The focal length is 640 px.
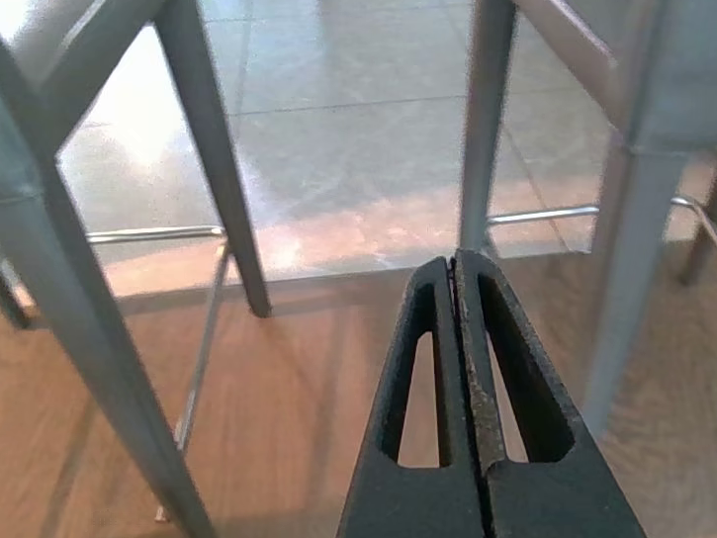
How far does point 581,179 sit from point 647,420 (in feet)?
1.844

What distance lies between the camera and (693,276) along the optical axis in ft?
3.235

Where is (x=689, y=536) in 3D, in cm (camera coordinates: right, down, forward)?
(38.9, 31.3, 69.9)

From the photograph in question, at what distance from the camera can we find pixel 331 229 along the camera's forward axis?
3.818 ft

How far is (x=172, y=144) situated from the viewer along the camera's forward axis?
1.421m

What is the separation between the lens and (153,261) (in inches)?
44.38

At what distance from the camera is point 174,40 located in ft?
2.266

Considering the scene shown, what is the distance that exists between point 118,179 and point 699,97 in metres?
1.193

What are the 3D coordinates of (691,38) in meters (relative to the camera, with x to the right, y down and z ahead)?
(0.177, -0.122, 0.328)

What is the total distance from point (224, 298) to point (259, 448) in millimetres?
296

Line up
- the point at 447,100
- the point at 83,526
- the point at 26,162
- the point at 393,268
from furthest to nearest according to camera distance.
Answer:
1. the point at 447,100
2. the point at 393,268
3. the point at 83,526
4. the point at 26,162

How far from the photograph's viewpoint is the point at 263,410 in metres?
0.882

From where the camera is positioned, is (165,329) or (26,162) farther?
(165,329)

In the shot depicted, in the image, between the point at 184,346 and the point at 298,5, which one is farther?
the point at 298,5

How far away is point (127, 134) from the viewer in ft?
4.810

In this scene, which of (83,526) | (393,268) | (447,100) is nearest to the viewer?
(83,526)

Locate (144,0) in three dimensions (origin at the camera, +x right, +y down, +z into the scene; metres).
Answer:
(-0.174, -0.221, 0.550)

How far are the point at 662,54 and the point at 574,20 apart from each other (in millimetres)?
117

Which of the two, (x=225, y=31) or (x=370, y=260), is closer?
(x=370, y=260)

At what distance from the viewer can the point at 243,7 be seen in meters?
1.969

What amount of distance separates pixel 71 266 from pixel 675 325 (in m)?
0.850

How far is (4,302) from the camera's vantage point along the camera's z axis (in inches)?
38.70

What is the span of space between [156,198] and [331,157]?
0.355 meters
